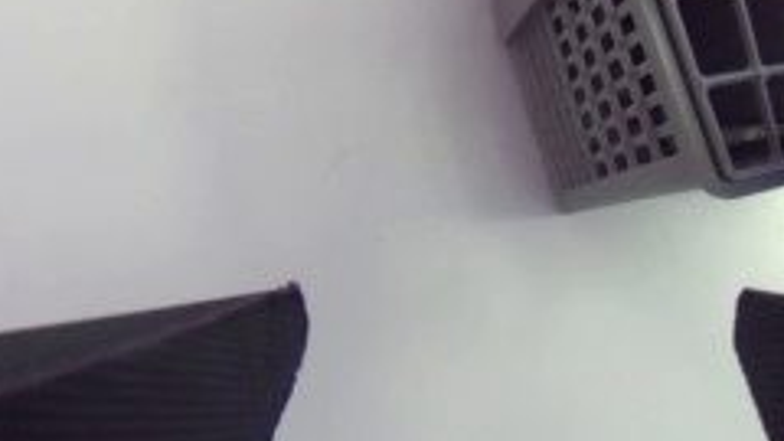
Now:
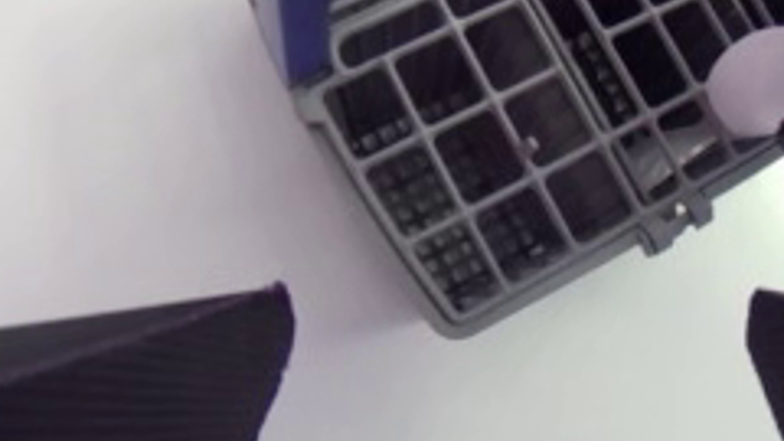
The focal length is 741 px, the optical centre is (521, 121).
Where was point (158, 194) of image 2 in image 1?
[306, 23]
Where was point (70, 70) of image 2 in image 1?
out of view
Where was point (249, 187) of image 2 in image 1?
[411, 40]
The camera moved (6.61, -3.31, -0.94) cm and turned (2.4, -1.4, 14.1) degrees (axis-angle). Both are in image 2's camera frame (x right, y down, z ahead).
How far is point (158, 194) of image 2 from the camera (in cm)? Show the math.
In image 1: (306, 23)
Lens distortion: too large to triangulate
Depth by eye ≈ 25.9 cm
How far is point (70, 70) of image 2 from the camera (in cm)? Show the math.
In image 1: out of view, so can't triangulate
Depth by eye ≈ 26.5 cm
